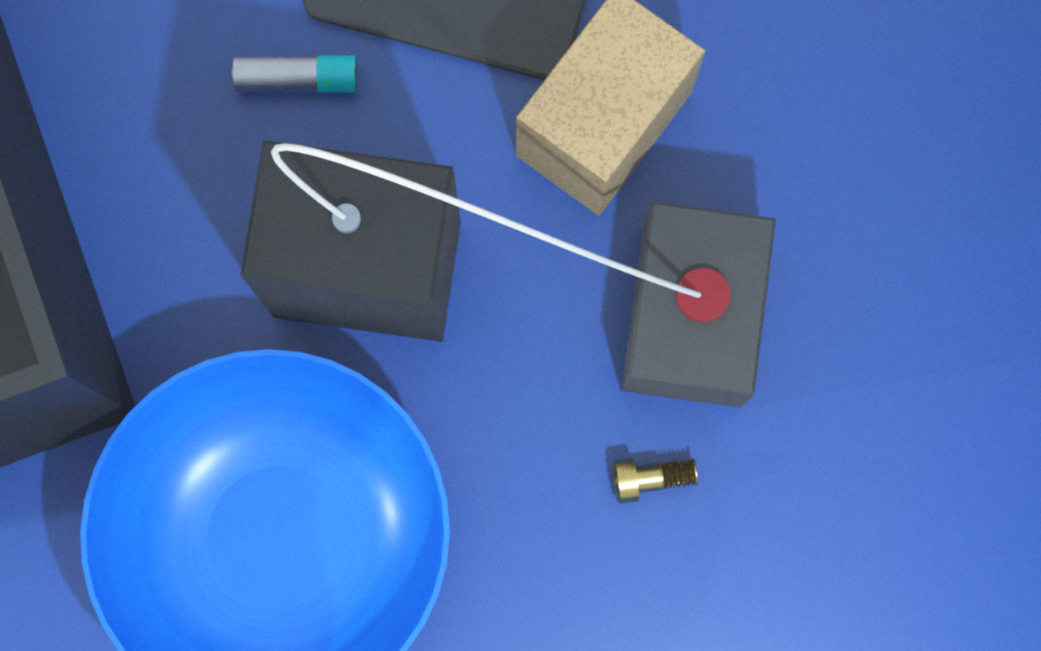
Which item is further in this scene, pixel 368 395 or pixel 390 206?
pixel 368 395

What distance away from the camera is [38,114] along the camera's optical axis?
1075 mm

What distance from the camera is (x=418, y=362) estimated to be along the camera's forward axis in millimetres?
1052

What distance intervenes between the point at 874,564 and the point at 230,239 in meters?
0.41

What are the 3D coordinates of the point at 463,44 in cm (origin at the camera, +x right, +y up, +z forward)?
(-3.3, 16.3, 107.4)

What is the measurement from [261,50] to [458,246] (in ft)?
0.54

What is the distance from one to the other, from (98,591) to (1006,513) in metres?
0.50

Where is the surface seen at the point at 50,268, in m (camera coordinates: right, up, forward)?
(-0.239, 0.029, 0.941)

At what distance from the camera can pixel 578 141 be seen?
0.99 m

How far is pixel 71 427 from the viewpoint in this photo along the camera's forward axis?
39.61 inches

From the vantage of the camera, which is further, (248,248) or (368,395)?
(368,395)

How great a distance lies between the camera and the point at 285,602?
102.6 centimetres

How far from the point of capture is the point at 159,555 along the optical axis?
1.02 meters

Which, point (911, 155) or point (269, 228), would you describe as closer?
point (269, 228)

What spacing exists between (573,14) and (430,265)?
0.23 m

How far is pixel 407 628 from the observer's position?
987 mm

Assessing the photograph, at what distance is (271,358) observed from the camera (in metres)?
1.00

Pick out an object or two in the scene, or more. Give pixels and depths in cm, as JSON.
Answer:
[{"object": "bowl", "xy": [265, 513], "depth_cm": 103.4}, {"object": "bolt", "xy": [650, 477], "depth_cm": 102.2}]
